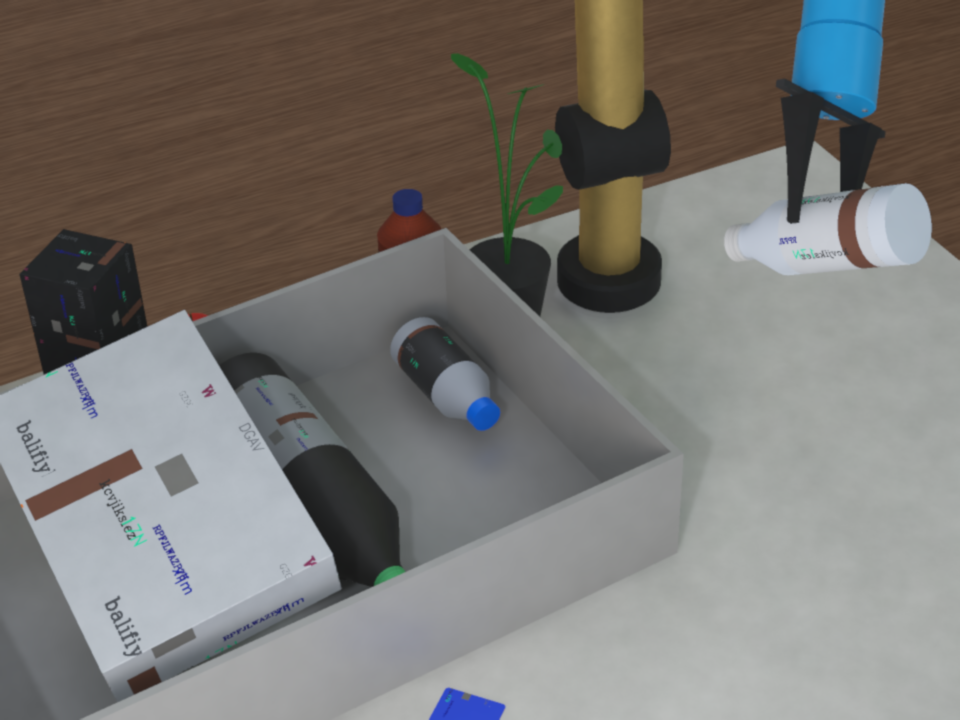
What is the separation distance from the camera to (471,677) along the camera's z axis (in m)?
1.469

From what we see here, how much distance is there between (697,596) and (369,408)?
392 mm

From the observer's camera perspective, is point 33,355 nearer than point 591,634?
No

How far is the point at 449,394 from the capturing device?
167.8cm

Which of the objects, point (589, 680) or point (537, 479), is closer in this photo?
point (589, 680)

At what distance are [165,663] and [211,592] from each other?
0.066m

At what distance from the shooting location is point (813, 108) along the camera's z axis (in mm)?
1338

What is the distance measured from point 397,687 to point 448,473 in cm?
25.7

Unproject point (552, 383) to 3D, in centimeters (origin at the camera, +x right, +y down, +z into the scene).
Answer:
(6.8, 2.2, 165.5)

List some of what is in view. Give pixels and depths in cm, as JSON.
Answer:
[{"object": "box", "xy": [159, 505], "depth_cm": 141.6}]

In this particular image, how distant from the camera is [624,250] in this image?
1.823 metres

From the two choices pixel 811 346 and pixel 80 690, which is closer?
pixel 80 690

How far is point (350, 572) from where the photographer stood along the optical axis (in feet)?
4.911

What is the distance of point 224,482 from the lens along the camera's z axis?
1426 millimetres

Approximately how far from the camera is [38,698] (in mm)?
1457

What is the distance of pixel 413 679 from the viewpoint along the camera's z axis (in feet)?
4.807

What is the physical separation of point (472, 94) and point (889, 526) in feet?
8.227

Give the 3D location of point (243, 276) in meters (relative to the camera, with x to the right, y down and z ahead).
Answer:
(-0.464, -0.164, 3.444)
